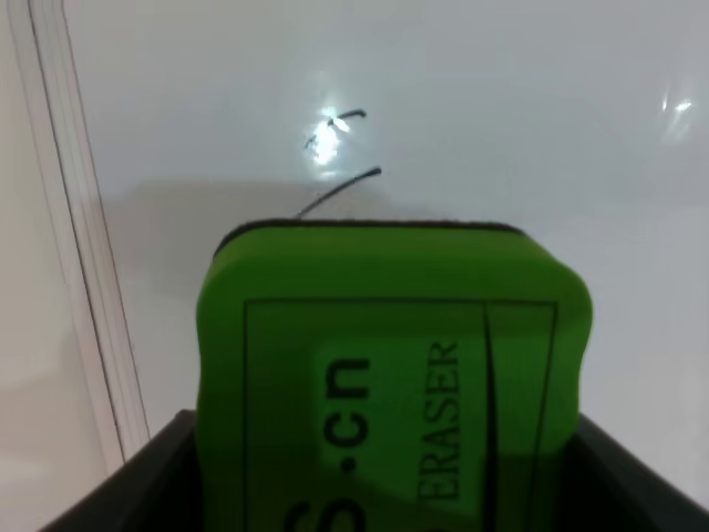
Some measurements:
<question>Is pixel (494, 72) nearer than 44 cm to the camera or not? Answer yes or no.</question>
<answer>Yes</answer>
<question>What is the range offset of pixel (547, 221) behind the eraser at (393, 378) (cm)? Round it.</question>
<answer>Approximately 18 cm</answer>
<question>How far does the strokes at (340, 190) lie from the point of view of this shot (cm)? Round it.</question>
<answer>Approximately 26 cm</answer>
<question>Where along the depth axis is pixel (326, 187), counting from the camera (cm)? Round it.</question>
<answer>Approximately 25 cm</answer>
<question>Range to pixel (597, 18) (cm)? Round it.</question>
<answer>Approximately 26 cm</answer>
